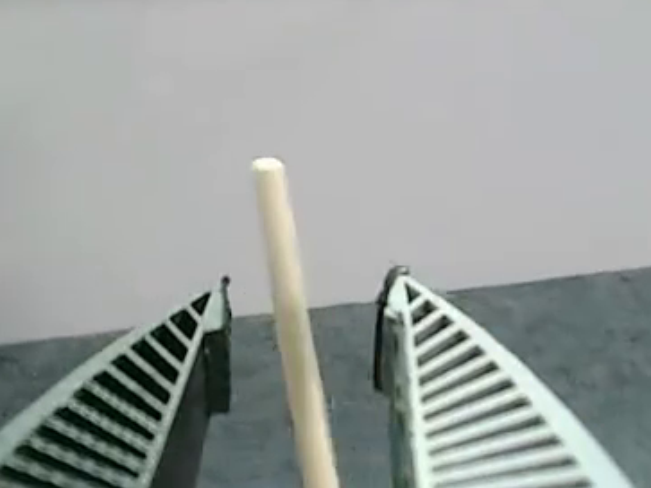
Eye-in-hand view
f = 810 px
the spot at (104, 76) vs the spot at (460, 359), which is further away
=> The spot at (104, 76).
Which of the spot at (352, 38) and the spot at (34, 305) is the camera farther from?
=> The spot at (34, 305).
Estimate how far the spot at (34, 305) lies from the spot at (447, 436) in the physical scene. [centimetres]
=> 37.9cm.
Compared with the spot at (517, 34), is the spot at (447, 436) closer to the camera?
=> Yes.
Tell me if the spot at (160, 451) is beyond 20cm from the camera.
=> No.
The spot at (352, 38) and the spot at (104, 76): distance? [centimetres]
=> 11.2cm.
